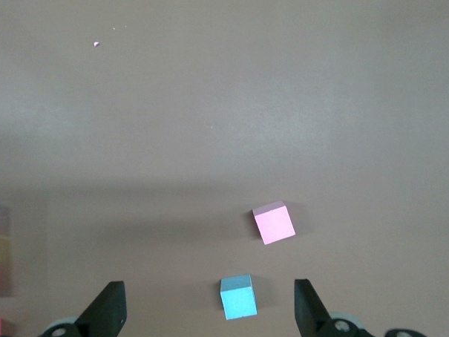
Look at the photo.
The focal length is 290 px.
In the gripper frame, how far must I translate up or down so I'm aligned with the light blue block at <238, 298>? Down 212 millimeters.
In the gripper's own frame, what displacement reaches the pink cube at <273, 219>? Right 95 millimeters; down 56 millimeters; forward 360 millimeters.
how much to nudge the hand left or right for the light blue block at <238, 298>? Right 31 millimeters.
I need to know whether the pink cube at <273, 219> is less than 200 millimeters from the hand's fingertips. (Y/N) N.
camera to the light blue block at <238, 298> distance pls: ~548 millimeters.
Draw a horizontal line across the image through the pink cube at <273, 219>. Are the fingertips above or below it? Below.
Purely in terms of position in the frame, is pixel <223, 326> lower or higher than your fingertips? Lower.
